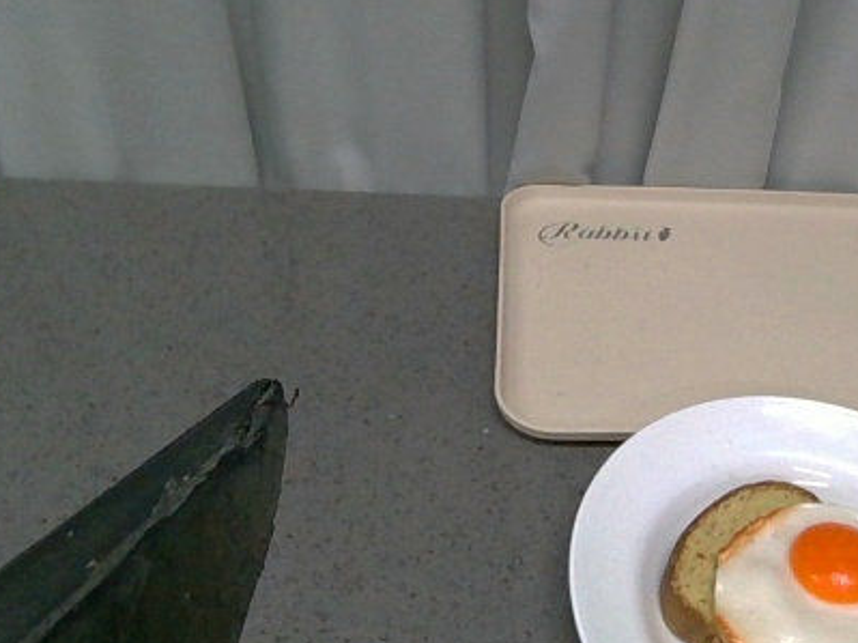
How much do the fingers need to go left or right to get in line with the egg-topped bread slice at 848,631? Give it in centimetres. The sideways correction needed to align the end effector with the egg-topped bread slice at 848,631 is 10.6 cm right.
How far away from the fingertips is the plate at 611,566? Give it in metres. The straight-line distance between the gripper tips and the plate at 611,566 is 0.298 m.
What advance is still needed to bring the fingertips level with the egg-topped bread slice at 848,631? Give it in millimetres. The egg-topped bread slice at 848,631 lies ahead of the gripper tips, along the gripper axis, by 138 mm.
